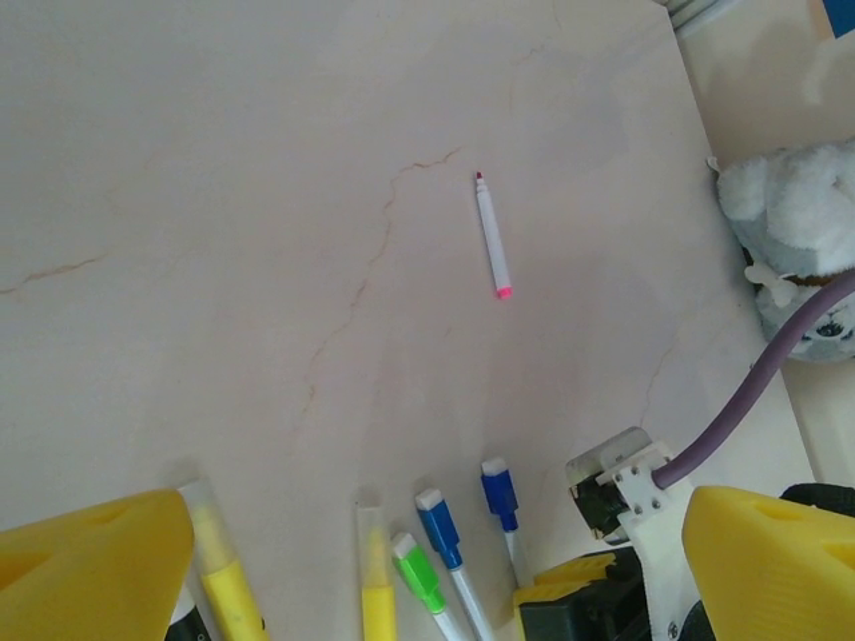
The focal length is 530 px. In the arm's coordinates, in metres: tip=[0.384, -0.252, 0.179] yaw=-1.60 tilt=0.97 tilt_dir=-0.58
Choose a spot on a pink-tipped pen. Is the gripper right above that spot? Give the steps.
Pink-tipped pen: at (492, 235)
Where the gripper would land: (205, 508)
Offset right in the picture ~ 0.157 m
Offset up in the picture ~ 0.168 m
Picture right, in the arm's axes = (cos(yaw), sin(yaw)) = (cos(-1.60), sin(-1.60)) = (-0.029, -1.000)
Picture up, in the arm's axes = (-sin(yaw), cos(yaw)) = (1.000, -0.029)
Move = offset right * picture right + offset up * picture up = 0.157 * (-0.029, -1.000) + 0.168 * (1.000, -0.029) = (0.163, -0.162) m
New position = tip + move = (0.384, -0.252) + (0.163, -0.162) = (0.547, -0.414) m
Length of the move = sqrt(0.163**2 + (-0.162)**2) = 0.230 m
Lined up (within 0.02 m)? 0.230 >= 0.02, so no
